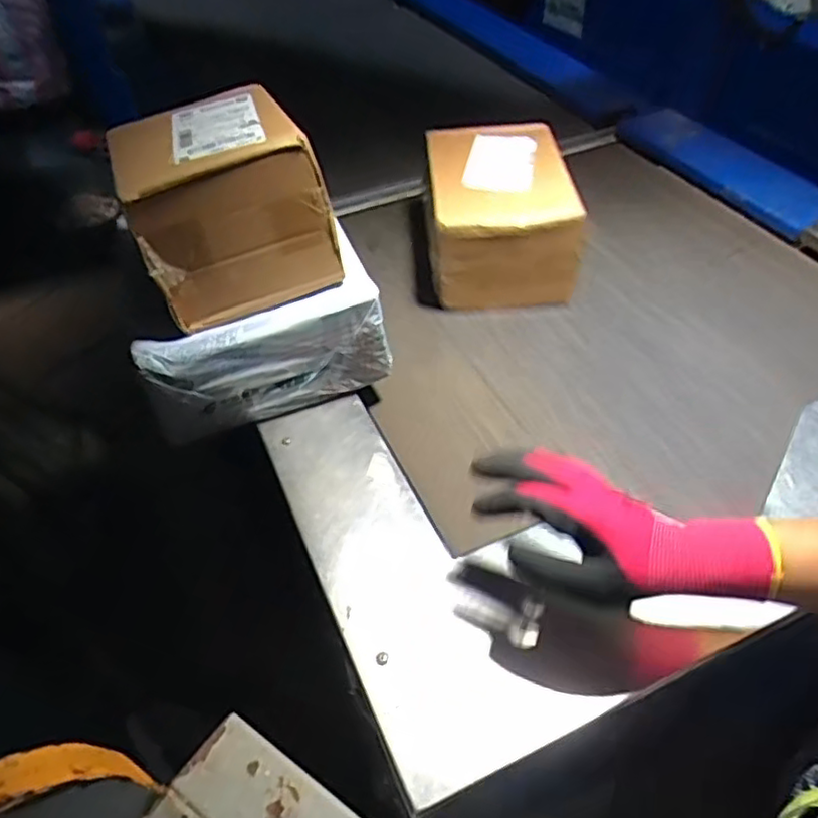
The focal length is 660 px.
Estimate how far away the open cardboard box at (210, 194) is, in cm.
60.5
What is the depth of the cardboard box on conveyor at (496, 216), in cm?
84.2
